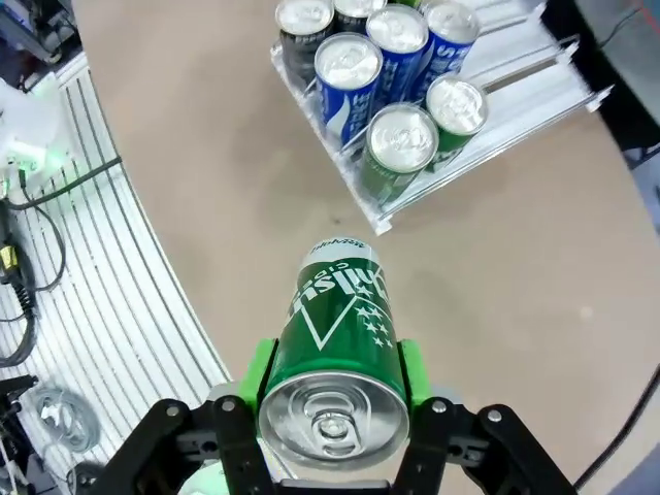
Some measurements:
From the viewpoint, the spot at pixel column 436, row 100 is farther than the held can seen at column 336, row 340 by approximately 6 in.
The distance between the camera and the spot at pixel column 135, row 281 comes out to 21 in.
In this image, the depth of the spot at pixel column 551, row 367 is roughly 15 in.
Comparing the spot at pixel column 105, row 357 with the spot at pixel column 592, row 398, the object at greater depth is the spot at pixel column 105, row 357.
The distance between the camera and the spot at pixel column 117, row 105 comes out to 16 in.
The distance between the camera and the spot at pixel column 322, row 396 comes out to 4 in.
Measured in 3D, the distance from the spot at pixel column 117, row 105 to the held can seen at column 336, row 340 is 18 in.
